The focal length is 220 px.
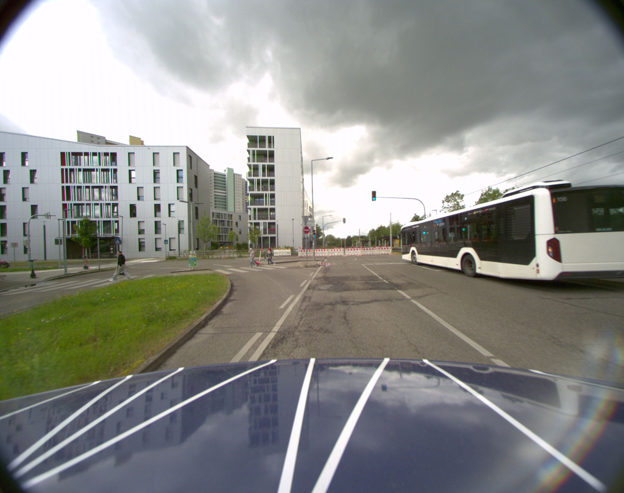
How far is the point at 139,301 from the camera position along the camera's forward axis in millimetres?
6394

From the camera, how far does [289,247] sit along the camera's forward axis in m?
41.3

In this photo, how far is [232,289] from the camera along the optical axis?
911 cm

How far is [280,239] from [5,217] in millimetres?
43955

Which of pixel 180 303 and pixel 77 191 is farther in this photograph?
pixel 77 191

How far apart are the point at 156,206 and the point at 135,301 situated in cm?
3873

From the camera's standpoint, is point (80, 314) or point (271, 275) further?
point (271, 275)

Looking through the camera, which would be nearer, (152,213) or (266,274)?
(266,274)

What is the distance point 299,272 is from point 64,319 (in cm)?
1003

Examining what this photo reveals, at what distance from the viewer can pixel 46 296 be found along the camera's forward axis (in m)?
9.11

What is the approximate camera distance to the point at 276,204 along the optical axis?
42.8 metres

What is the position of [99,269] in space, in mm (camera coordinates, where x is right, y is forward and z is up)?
(-20172, 20655, -1959)

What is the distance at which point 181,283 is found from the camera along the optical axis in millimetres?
9643

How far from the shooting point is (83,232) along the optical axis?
30.0 m

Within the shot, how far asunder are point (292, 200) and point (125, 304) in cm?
3867

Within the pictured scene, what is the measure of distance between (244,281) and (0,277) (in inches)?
773

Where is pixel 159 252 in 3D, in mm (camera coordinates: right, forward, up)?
(-25186, 36032, -648)

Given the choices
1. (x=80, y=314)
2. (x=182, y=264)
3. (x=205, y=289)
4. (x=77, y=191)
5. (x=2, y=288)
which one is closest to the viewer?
(x=80, y=314)

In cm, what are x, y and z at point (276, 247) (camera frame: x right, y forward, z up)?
(-710, 4188, 37)

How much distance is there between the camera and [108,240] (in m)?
37.4

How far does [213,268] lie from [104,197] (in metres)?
30.9

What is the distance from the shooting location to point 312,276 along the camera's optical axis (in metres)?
12.0

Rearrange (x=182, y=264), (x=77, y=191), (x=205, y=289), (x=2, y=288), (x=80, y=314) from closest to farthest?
(x=80, y=314) → (x=205, y=289) → (x=2, y=288) → (x=182, y=264) → (x=77, y=191)
